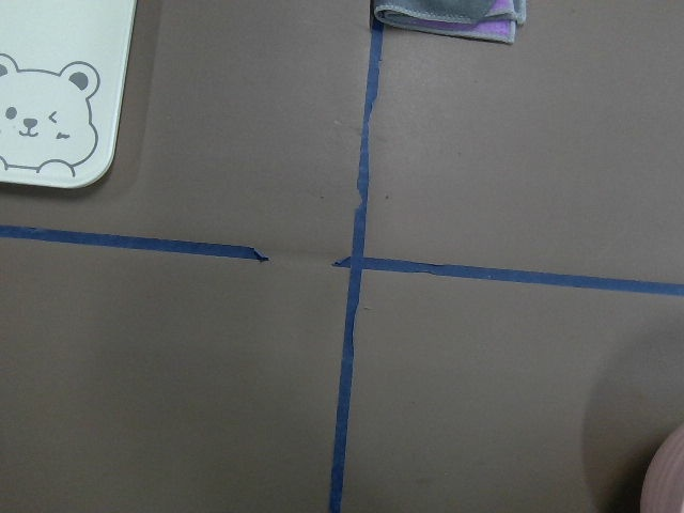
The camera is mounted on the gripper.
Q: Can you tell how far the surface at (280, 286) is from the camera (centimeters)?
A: 40.6 centimeters.
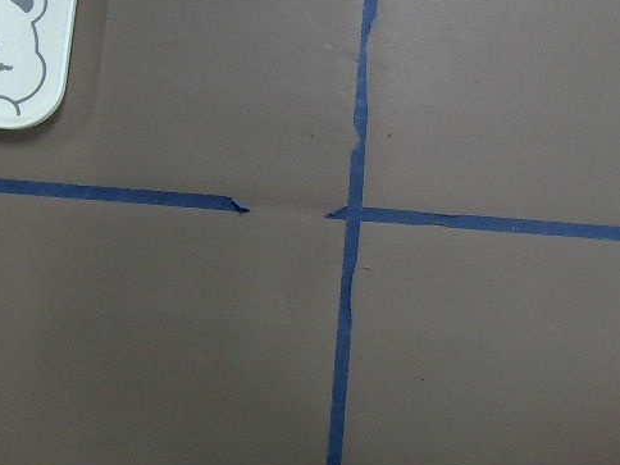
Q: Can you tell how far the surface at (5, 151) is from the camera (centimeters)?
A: 41.3 centimeters.
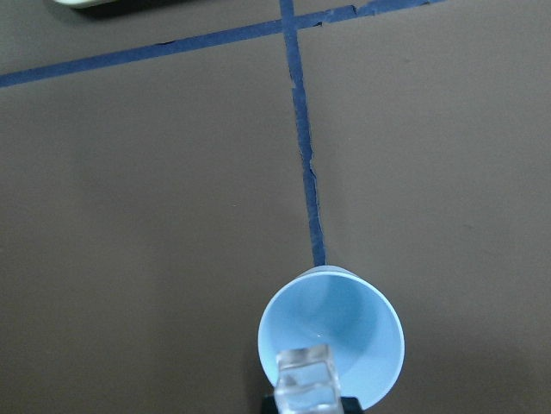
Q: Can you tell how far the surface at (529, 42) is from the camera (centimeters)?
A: 27.2 centimeters.
